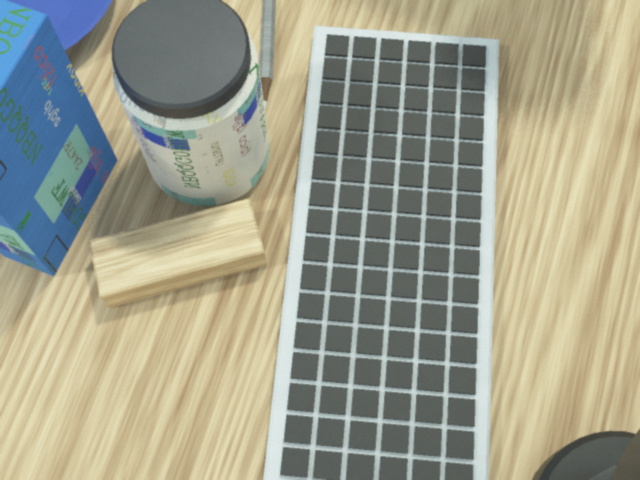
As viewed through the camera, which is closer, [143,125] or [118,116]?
[143,125]

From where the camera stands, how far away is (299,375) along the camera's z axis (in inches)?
21.30

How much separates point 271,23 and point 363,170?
0.446ft

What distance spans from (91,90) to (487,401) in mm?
343

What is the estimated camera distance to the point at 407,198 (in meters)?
0.583

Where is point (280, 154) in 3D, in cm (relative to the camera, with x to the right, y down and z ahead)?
(-2.7, -5.8, 61.4)

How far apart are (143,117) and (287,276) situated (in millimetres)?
138

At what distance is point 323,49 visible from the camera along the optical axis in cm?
62.8

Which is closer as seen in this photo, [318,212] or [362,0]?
[318,212]

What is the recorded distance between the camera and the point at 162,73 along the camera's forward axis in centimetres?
48.7

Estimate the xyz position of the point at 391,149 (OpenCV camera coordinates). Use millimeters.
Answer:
(47, -60, 596)

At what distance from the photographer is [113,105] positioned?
62.9cm

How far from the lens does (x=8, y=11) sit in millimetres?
459

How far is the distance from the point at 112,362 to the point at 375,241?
0.595 feet

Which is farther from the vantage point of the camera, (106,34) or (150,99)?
(106,34)

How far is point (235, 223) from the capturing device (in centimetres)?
56.8

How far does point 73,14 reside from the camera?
0.650 metres
